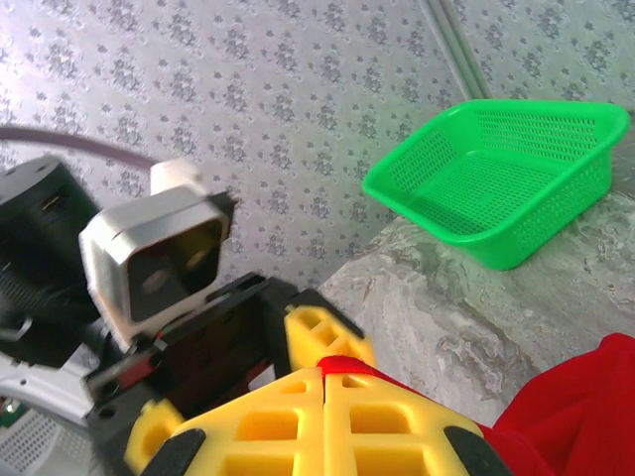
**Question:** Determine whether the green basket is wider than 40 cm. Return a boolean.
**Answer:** false

